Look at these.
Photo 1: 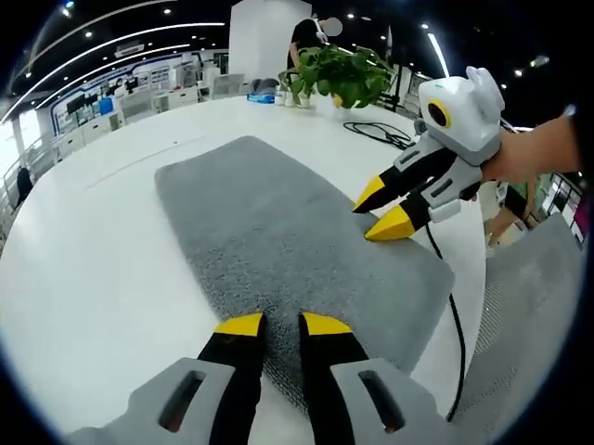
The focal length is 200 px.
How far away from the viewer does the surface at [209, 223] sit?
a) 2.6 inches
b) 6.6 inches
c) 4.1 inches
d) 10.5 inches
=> b) 6.6 inches
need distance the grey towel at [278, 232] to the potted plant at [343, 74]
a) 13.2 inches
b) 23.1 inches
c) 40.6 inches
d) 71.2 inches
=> b) 23.1 inches
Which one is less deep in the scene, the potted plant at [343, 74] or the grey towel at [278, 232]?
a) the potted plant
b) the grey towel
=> b) the grey towel
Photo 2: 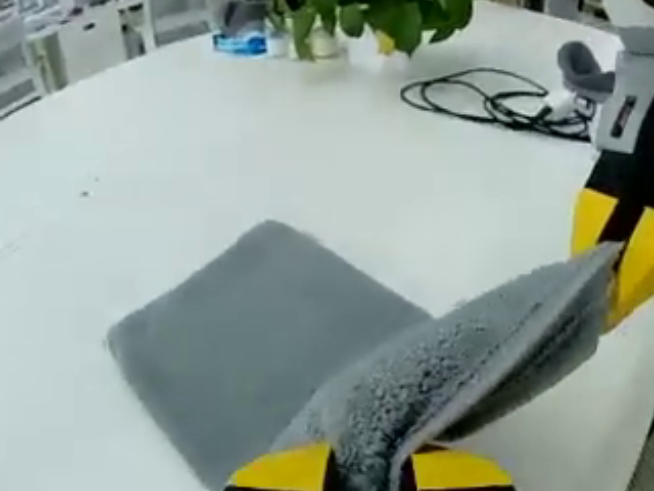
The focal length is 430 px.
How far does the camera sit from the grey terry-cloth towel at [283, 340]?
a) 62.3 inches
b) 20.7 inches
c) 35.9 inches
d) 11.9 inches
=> d) 11.9 inches
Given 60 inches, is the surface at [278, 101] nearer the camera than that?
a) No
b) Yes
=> b) Yes
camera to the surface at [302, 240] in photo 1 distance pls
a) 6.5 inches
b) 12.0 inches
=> a) 6.5 inches
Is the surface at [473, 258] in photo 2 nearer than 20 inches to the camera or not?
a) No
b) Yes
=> b) Yes
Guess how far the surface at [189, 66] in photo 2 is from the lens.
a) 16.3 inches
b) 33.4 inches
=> b) 33.4 inches
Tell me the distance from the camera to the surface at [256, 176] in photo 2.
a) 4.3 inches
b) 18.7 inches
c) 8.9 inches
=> b) 18.7 inches
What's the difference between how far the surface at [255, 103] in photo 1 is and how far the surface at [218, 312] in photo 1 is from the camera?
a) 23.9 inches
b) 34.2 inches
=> a) 23.9 inches
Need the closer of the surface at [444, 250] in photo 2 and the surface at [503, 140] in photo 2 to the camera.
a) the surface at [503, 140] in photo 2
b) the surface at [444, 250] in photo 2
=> b) the surface at [444, 250] in photo 2
